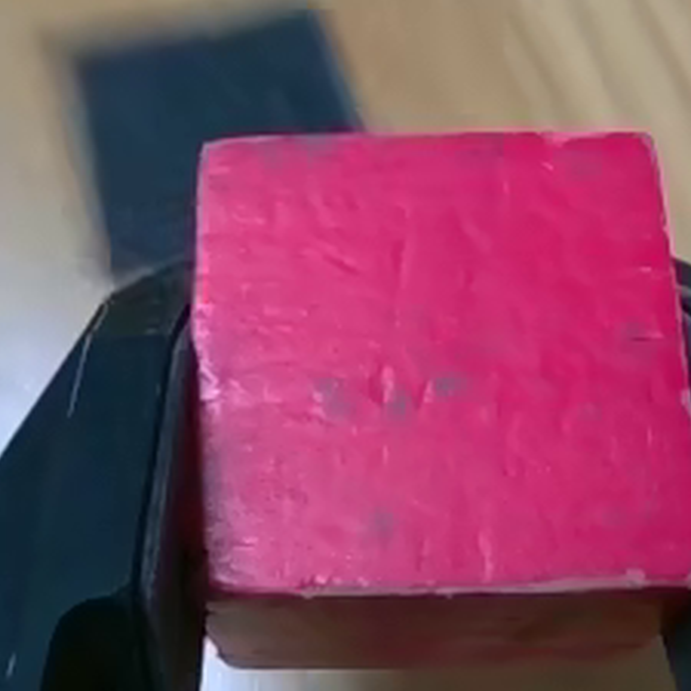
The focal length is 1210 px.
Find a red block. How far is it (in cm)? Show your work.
Position in the image: (452, 468)
Edge pixels: (201, 408), (686, 383)
Size in pixels = sqrt((686 - 201)**2 + (408 - 383)**2) = 486 px
Real size ~ 4.1 cm
Depth = focal length * real size / size in pixels = 1210 * 4.1 / 486 = 10.2 cm
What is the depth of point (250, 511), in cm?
9.9
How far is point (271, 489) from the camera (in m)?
0.100
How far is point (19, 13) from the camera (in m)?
0.224
